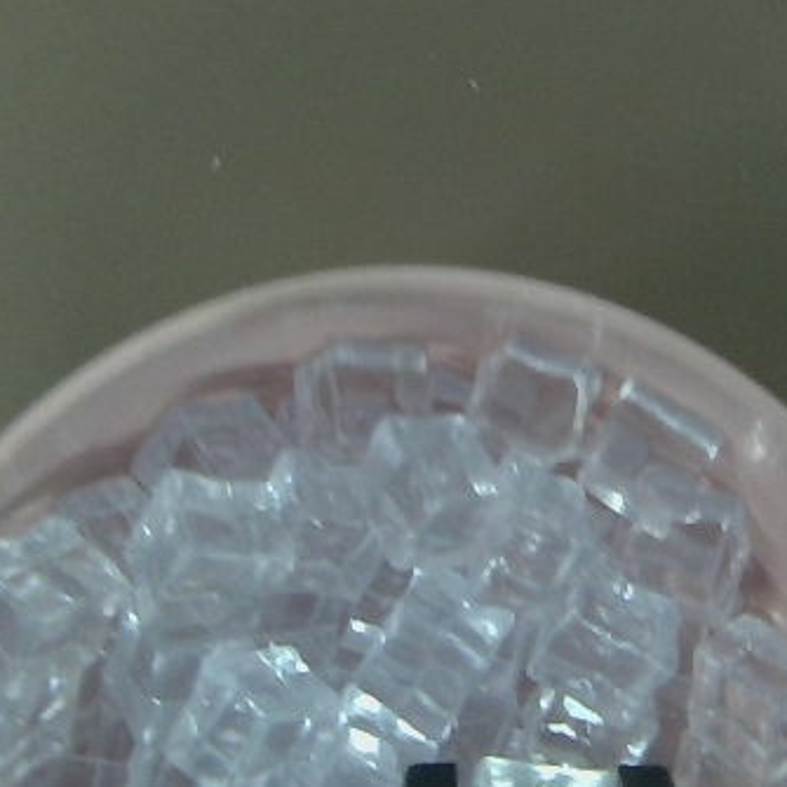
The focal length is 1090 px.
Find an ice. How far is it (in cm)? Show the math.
Location: (532, 400)
Opposite edges: (476, 382), (583, 418)
Apparent span = √((583 − 476)² + (418 − 382)²) = 113 px
Actual span ≈ 2.3 cm
Depth = focal length × actual span ÷ apparent span = 1090 × 2.3 ÷ 113 = 22.2 cm
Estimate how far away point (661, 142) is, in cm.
28.3
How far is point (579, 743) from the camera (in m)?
0.231
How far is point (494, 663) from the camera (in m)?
0.224
